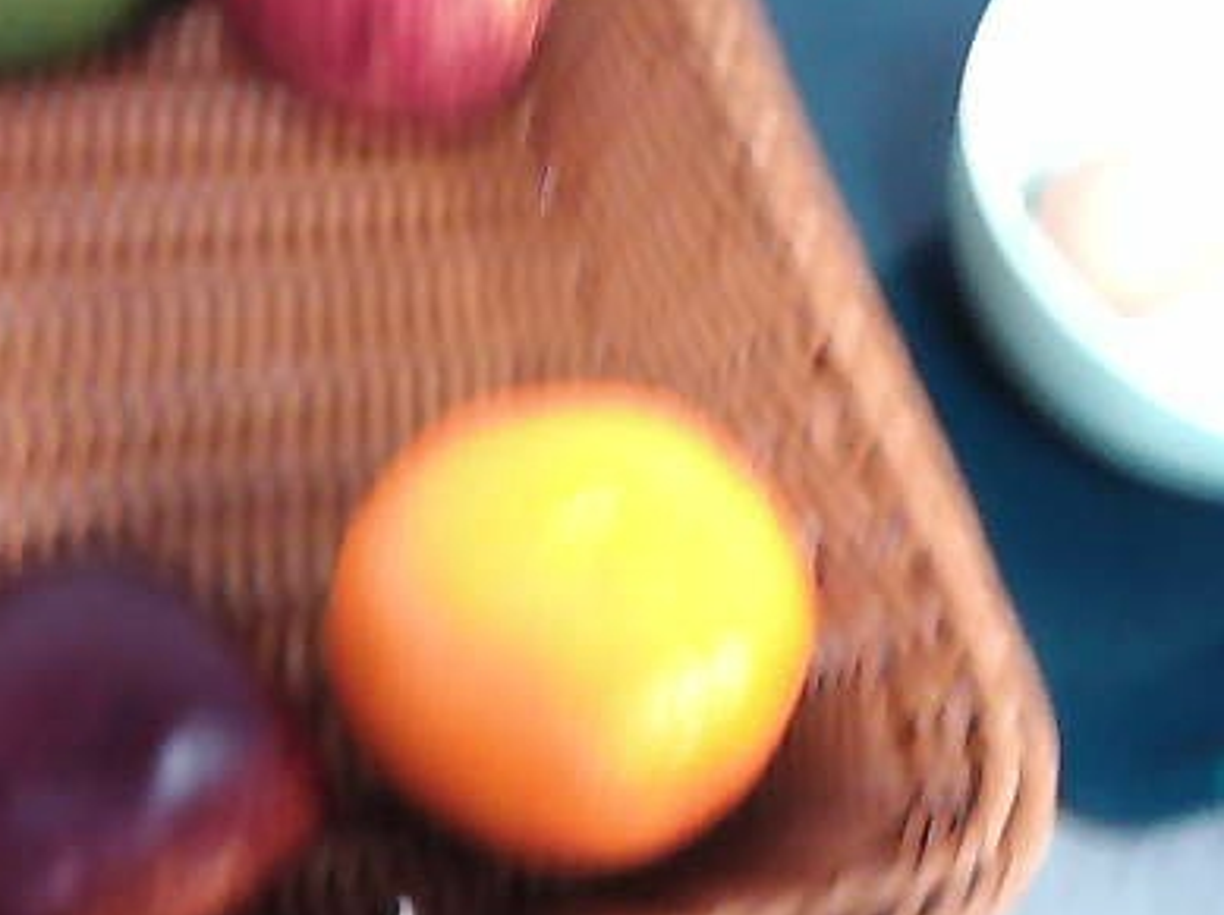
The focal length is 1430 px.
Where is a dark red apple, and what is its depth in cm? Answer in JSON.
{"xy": [67, 784], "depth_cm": 18.5}
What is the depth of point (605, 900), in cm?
23.8
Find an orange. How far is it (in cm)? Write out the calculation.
Location: (577, 605)
Edge pixels: (373, 492), (774, 747)
Size in the image = √((774 − 373)² + (747 − 492)²) = 475 px
Actual size ≈ 7.4 cm
Depth = focal length × actual size ÷ size in the image = 1430 × 7.4 ÷ 475 = 22.3 cm
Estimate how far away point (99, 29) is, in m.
0.280
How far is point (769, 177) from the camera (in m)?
0.263
